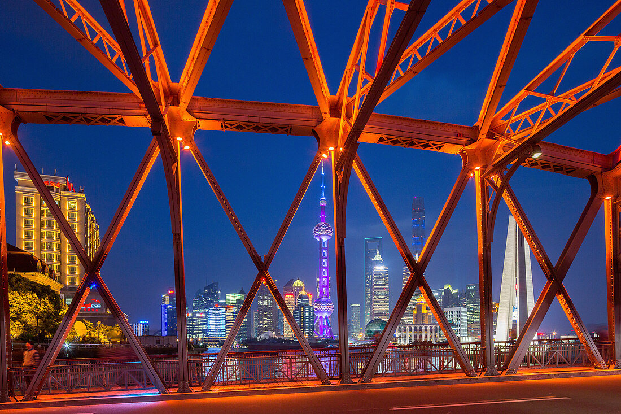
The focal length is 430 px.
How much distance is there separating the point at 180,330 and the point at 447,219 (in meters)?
8.16

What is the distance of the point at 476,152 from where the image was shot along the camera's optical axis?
1351cm

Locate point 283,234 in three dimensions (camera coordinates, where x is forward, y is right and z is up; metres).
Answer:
(11.84, -0.74, -0.75)

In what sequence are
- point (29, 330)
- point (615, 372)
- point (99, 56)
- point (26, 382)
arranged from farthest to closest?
point (29, 330)
point (615, 372)
point (26, 382)
point (99, 56)

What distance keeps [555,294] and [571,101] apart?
21.0ft

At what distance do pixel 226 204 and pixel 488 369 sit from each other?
903 cm

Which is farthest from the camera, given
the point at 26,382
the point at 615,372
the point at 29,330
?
the point at 29,330

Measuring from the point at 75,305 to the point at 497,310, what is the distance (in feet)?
219

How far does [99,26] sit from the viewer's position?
936 cm

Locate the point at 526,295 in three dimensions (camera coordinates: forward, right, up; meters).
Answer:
(49.75, 25.14, -10.32)

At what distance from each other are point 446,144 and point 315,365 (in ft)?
25.2

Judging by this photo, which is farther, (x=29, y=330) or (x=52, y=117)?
(x=29, y=330)

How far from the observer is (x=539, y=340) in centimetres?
1596

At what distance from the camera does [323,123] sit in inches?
478

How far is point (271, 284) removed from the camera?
11.5 meters

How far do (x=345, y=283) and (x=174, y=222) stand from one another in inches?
189

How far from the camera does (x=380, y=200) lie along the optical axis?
1259cm

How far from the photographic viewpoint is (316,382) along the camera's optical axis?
11.7m

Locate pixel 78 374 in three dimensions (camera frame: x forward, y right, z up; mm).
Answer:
(11734, -6363, -4588)

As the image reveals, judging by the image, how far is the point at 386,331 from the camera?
11.8 meters

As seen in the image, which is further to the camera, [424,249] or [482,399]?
[424,249]

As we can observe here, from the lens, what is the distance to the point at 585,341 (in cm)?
1385

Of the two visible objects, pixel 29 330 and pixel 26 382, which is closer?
pixel 26 382
